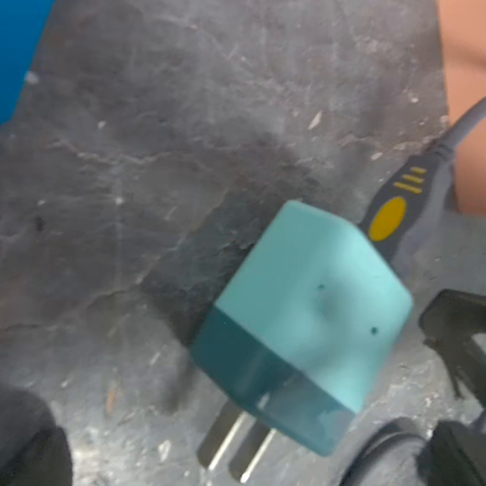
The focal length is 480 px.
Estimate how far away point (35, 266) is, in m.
0.090
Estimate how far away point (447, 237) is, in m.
0.196
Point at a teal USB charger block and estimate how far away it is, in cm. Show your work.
Pixel: (300, 330)
Edge pixels: (249, 413), (368, 237)
Size in pixels = √((368 − 249)² + (413 − 237)²) = 212 px
Actual size ≈ 4.5 cm
Distance = focal length × actual size ÷ size in pixels = 480 × 4.5 ÷ 212 = 10.2 cm
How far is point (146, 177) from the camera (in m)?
0.103
